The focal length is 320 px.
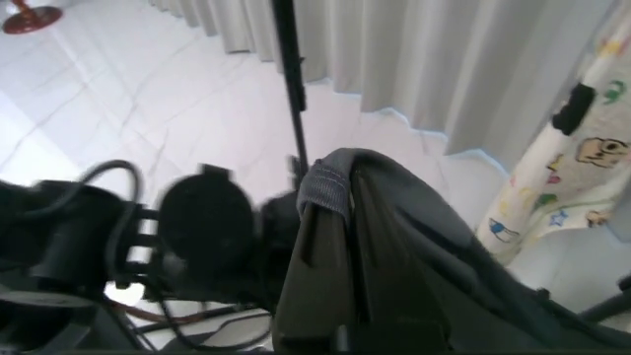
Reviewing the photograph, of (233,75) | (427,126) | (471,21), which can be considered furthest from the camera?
(233,75)

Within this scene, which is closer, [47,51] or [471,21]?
[471,21]

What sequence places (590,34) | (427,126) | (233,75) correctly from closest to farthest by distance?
(590,34)
(427,126)
(233,75)

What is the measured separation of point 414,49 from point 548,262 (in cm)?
82.1

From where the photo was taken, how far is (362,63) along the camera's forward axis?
1.28 metres

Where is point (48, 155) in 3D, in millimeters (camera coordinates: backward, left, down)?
(-1402, 1175, -95)

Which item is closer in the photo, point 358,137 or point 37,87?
point 358,137

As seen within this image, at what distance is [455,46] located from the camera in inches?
40.64

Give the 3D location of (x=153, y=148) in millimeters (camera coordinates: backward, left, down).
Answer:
(-1389, 697, -124)

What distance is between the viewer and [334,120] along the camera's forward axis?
141.8 centimetres

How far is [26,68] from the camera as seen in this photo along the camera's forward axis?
71.68 inches

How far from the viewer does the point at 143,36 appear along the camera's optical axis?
2008 millimetres

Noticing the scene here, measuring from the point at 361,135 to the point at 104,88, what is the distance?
1395 mm

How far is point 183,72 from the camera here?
174.4 centimetres

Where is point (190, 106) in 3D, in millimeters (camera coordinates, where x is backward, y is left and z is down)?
(-1555, 595, -346)

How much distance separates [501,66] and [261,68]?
1.16m

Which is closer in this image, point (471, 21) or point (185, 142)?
point (471, 21)

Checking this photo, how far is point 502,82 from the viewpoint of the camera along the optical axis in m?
0.99

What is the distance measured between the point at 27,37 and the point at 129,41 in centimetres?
70.3

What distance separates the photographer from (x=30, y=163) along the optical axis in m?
1.38

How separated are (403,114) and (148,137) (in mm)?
1143

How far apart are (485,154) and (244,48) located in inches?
53.67

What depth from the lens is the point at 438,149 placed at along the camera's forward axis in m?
1.26
